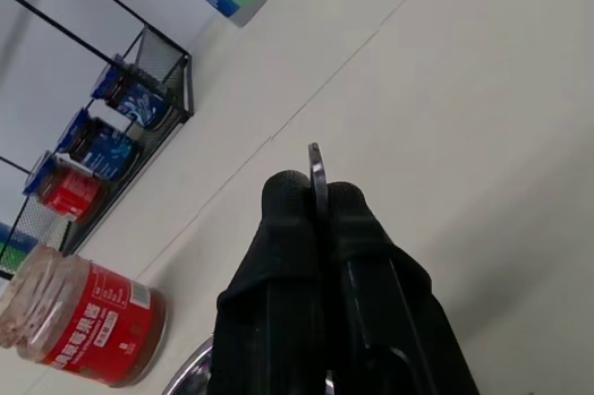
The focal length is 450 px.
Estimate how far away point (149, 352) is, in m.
0.245
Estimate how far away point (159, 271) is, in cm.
30.9
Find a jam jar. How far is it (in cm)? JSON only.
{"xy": [91, 142], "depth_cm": 49.0}
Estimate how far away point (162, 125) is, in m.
0.507
